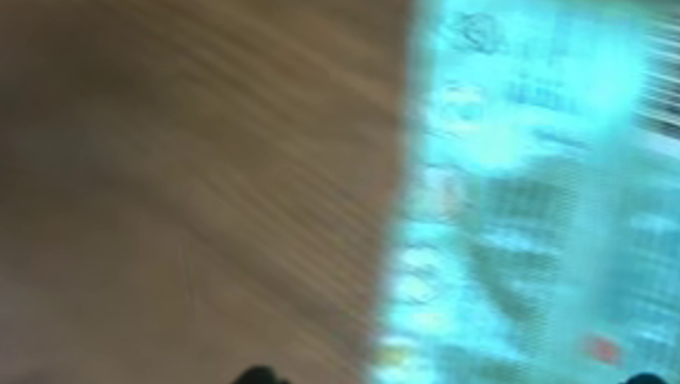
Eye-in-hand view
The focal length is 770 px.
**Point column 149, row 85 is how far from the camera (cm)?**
22.6 centimeters

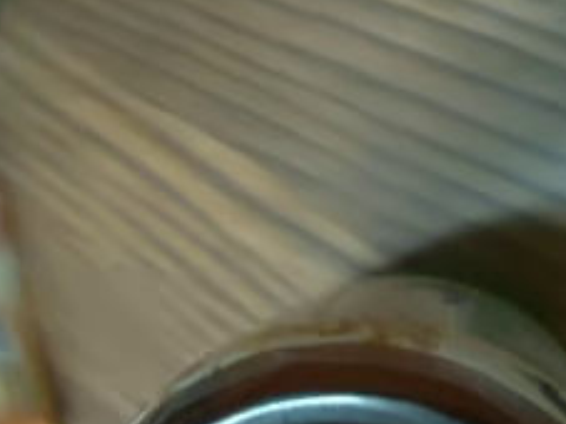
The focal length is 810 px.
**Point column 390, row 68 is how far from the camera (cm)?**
16.2 centimeters

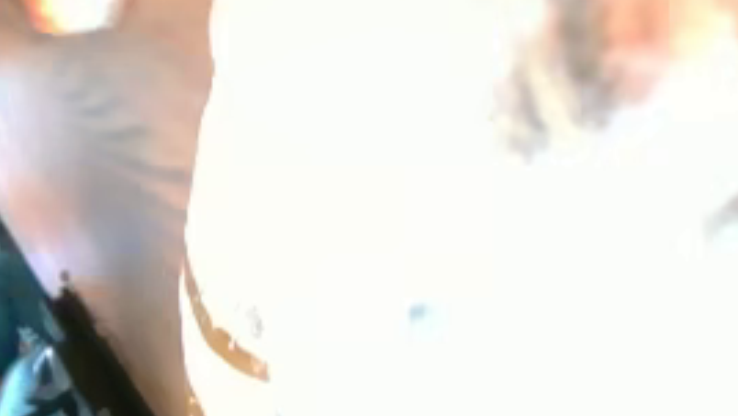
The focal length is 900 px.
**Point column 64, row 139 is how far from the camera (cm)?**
48.3 centimeters

